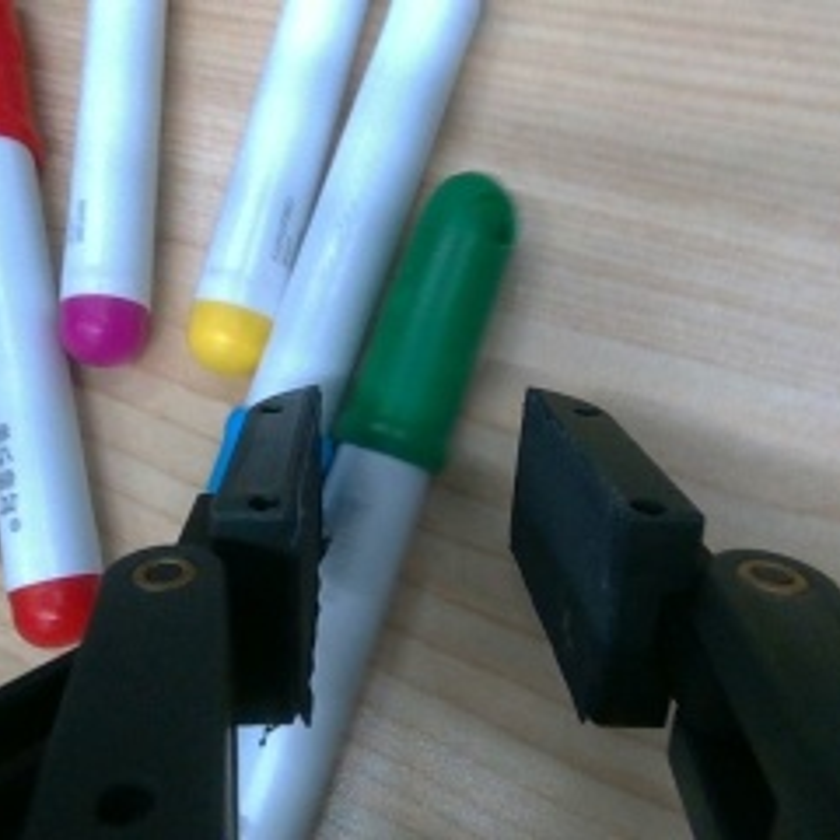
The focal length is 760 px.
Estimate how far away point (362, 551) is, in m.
0.111
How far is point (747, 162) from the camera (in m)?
0.124
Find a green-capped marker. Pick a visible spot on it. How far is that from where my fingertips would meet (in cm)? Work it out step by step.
Where the fingertips would meet: pixel (405, 463), depth ≈ 11.2 cm
Green-capped marker: pixel (411, 344), depth ≈ 11.5 cm
Ahead = object depth - fingertip depth = 11.5 - 11.2 = 0.3 cm
Right of the fingertips ≈ 0.1 cm
Down from the fingertips ≈ -1.8 cm
Straight-line distance = √(ahead² + right² + down²) = √(0.3² + 0.1² + (-1.8)²) = 1.8 cm
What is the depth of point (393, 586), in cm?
11.5
